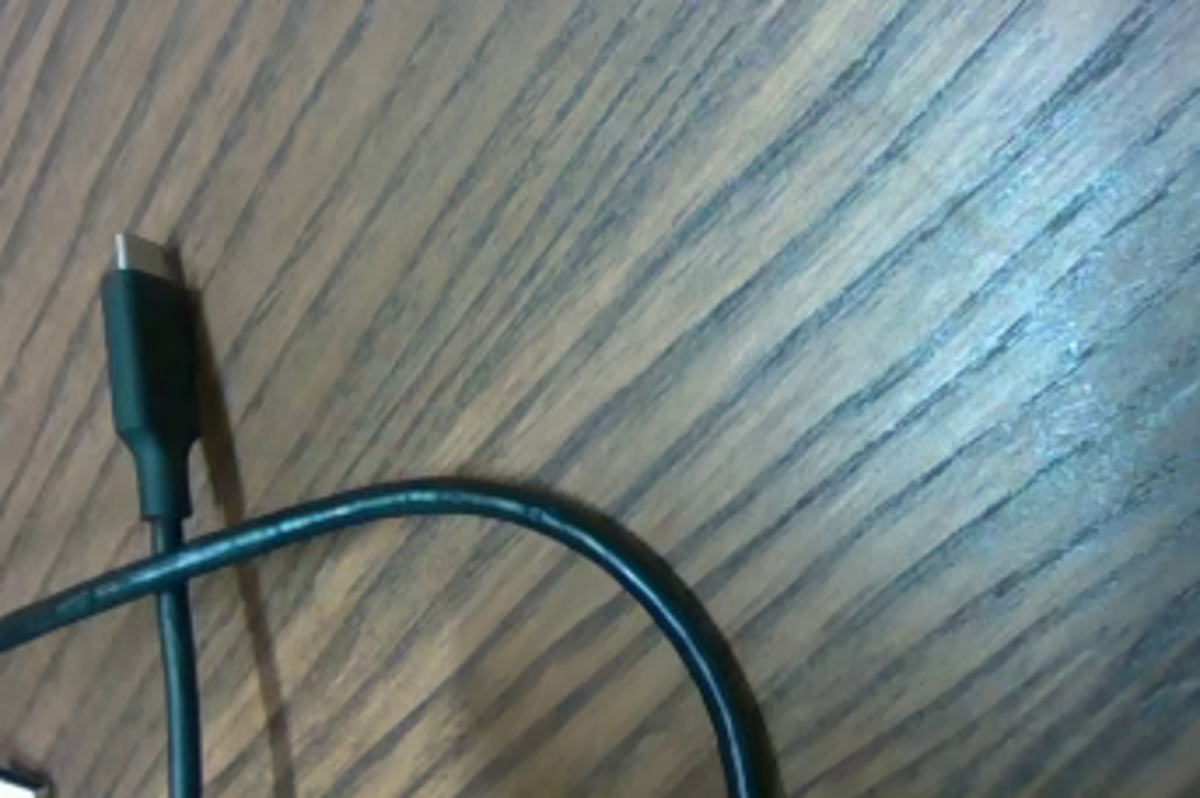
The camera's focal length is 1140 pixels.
longest extent of the black plug at (148, 299)	41 mm
range to the black plug at (148, 299)	160 mm
